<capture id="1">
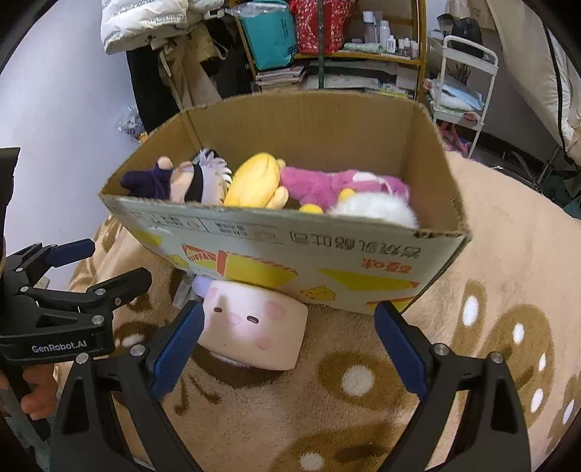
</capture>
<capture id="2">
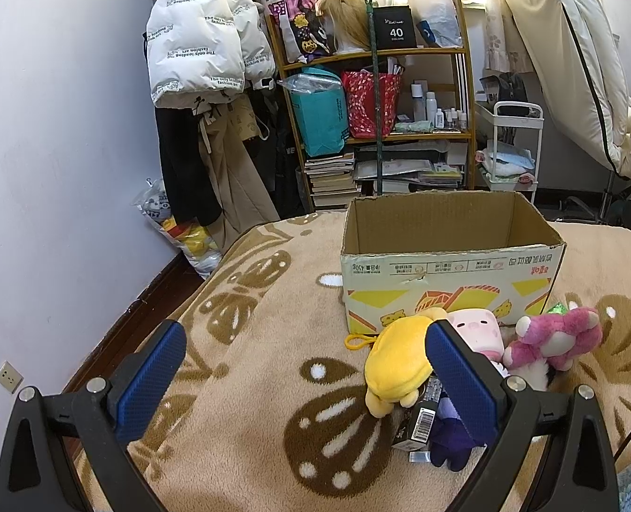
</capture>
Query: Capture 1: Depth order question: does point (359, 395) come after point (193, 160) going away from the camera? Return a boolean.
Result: False
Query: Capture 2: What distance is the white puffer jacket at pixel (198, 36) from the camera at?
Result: 566 mm
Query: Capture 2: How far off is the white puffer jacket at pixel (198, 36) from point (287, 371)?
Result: 813 mm
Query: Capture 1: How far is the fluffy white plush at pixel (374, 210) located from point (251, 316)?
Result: 96 mm
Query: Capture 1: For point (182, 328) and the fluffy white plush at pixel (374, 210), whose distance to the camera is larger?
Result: The fluffy white plush at pixel (374, 210)
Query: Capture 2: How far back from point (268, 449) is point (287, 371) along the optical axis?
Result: 69 mm
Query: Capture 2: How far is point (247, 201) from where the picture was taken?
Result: 1118 mm
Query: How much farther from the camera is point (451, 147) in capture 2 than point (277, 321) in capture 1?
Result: 858 mm
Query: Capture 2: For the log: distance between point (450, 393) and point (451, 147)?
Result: 1132 mm
